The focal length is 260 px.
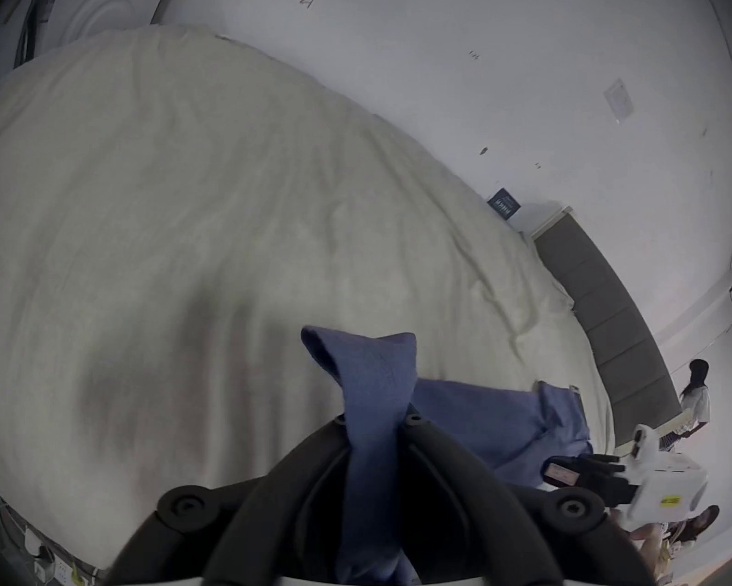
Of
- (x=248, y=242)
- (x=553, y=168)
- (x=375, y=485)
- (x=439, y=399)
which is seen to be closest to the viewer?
(x=375, y=485)

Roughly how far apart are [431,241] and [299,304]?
0.953ft

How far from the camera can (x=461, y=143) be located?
0.98 m

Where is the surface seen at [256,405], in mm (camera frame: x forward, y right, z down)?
(155, -73, 75)

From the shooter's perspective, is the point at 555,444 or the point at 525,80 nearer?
the point at 555,444

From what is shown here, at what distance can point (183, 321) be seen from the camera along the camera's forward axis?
0.494 ft

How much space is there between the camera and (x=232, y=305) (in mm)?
179

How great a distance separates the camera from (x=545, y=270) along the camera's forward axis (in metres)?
1.00

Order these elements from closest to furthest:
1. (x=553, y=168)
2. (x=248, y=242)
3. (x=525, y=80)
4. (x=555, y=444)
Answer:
(x=248, y=242), (x=555, y=444), (x=525, y=80), (x=553, y=168)

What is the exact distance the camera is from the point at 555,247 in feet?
3.57

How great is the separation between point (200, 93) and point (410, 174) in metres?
0.49

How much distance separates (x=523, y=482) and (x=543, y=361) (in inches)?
14.17

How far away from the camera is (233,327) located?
0.17m

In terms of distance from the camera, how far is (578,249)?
3.182 ft

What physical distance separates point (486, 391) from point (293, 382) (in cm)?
23.4

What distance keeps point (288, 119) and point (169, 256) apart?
0.36 metres

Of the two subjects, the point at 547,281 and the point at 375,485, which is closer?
the point at 375,485

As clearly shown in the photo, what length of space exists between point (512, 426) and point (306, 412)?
0.27 metres

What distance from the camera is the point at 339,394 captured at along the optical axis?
195mm

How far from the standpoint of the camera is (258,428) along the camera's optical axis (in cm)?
14.7

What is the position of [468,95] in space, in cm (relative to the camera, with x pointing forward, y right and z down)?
(81.0, 41.0, -80.6)

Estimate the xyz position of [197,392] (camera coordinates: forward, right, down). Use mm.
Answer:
(136, -106, 63)

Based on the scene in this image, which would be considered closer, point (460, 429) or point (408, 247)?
point (460, 429)
